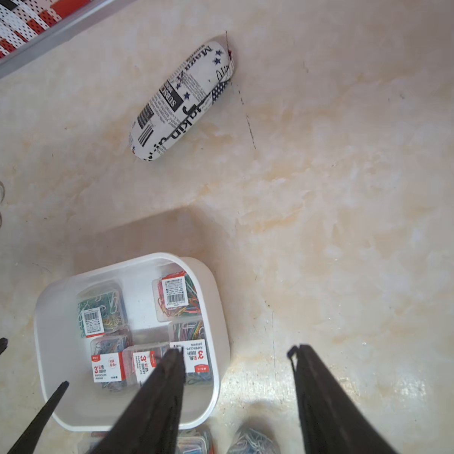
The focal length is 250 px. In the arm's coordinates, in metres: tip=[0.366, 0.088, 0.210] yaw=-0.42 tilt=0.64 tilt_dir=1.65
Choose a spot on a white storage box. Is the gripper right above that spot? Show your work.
White storage box: at (90, 409)
Going straight down, the gripper lands at: (297, 289)
Offset right in the picture: about -0.257 m
Offset up in the picture: about -0.151 m
Picture right, in the arm's axes = (cos(yaw), sin(yaw)) = (cos(-0.42), sin(-0.42)) = (0.913, -0.408)
Picture up, in the arm's axes = (-sin(yaw), cos(yaw)) = (0.408, 0.913)
Move = offset right * picture right + offset up * picture up = -0.257 * (0.913, -0.408) + (-0.151) * (0.408, 0.913) = (-0.296, -0.033) m
Target = tip + move = (0.366, 0.088) + (-0.296, -0.033) = (0.070, 0.055) m
Distance to move = sqrt((-0.296)^2 + (-0.033)^2) = 0.298 m
Lined up (within 0.02 m)? 0.298 >= 0.02, so no
